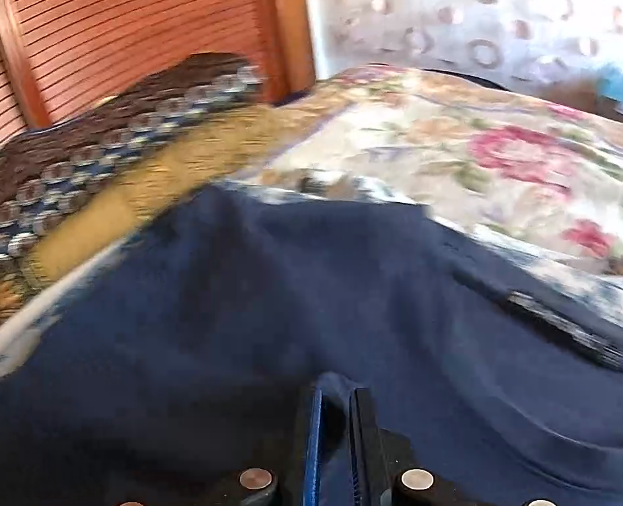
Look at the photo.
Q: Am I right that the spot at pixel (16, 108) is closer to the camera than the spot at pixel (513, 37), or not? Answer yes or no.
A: yes
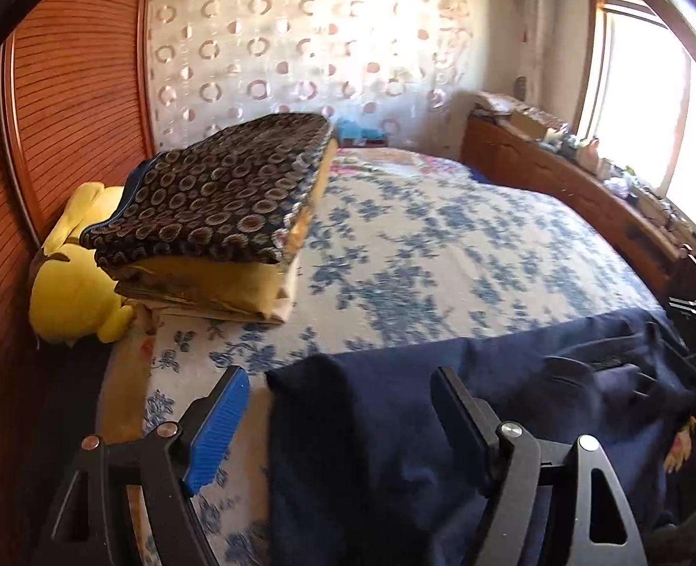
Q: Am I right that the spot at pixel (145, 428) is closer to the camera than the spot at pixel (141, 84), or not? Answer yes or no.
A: yes
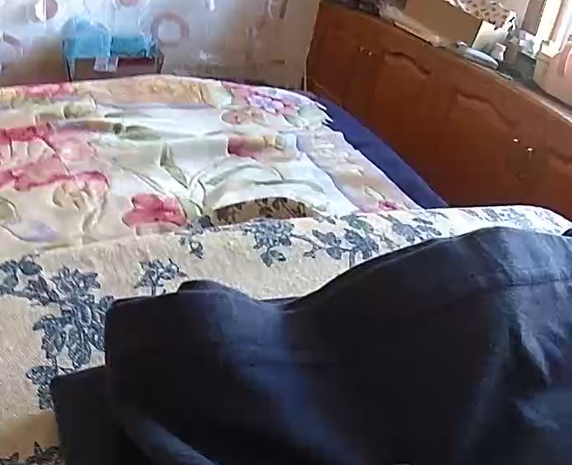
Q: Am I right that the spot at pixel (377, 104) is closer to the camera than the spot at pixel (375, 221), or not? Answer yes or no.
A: no
